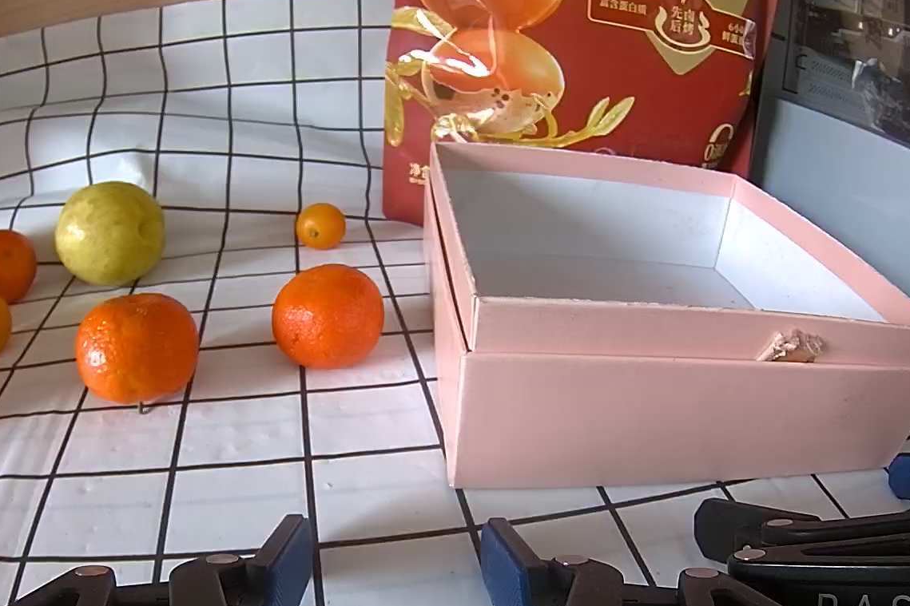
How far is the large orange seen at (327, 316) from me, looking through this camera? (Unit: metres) 0.232
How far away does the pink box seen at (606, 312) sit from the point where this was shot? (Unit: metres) 0.154
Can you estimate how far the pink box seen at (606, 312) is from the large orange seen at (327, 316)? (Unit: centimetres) 11.4
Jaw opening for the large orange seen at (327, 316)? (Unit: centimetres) 4.5
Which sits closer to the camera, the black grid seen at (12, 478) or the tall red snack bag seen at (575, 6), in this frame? black grid
